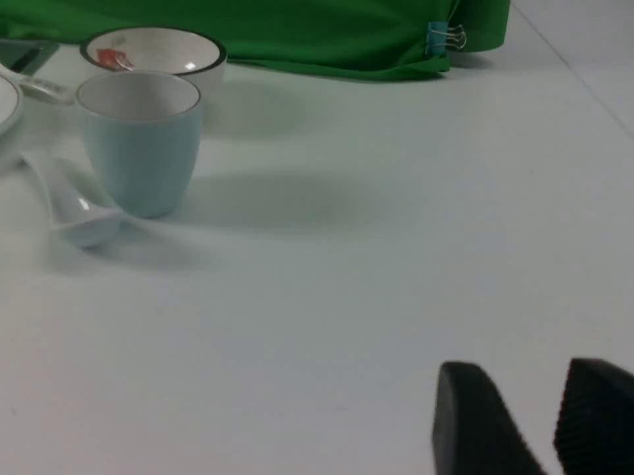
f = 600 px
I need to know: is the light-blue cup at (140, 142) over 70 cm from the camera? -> Nope.
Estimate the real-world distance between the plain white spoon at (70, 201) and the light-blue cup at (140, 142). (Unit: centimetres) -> 8.4 cm.
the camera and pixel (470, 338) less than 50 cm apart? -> Yep.
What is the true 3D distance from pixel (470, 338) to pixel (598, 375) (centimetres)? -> 23.1 cm.
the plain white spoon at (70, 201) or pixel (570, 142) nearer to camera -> The plain white spoon at (70, 201).
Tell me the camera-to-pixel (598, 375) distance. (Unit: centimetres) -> 10.0 cm.
